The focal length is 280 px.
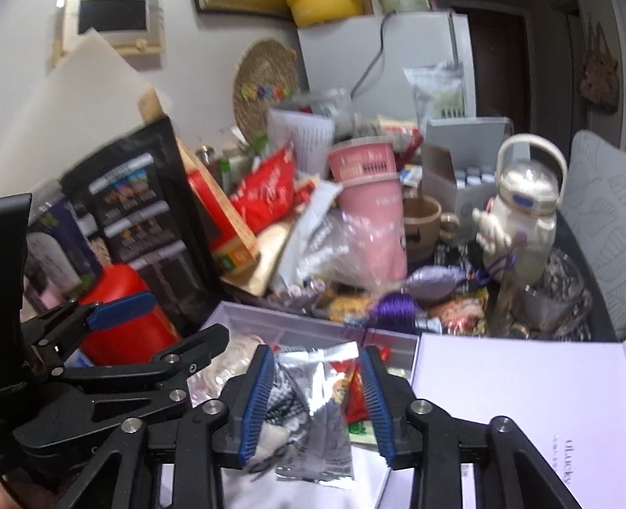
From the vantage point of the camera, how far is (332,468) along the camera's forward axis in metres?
0.18

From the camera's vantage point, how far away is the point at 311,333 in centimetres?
27.1

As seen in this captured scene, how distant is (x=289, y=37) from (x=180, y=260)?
2.956 ft

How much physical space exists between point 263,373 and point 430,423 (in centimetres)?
6.0

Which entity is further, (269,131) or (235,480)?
(269,131)

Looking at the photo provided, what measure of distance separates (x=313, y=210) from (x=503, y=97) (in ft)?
11.93

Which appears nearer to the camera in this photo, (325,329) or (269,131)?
(325,329)

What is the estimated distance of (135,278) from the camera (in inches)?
9.23

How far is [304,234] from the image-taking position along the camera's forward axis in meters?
0.31

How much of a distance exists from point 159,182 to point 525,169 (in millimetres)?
405

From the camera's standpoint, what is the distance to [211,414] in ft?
0.22

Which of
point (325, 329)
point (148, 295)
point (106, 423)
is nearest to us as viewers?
point (106, 423)

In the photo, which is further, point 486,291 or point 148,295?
point 486,291

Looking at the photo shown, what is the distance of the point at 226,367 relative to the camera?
0.27 m

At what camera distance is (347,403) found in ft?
0.66

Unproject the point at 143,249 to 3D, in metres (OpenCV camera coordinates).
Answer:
(-0.190, -0.009, 0.275)

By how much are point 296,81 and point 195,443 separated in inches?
27.23

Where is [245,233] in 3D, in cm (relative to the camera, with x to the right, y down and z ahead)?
(-7.6, -2.4, 31.2)

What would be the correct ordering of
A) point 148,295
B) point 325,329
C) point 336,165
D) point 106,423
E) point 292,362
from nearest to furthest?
point 106,423, point 148,295, point 292,362, point 325,329, point 336,165

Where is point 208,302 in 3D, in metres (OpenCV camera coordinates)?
(-0.131, 0.059, 0.333)

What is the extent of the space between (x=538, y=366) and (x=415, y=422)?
18.3 centimetres

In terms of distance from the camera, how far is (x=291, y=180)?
13.96 inches

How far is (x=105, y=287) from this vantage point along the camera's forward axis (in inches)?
8.48
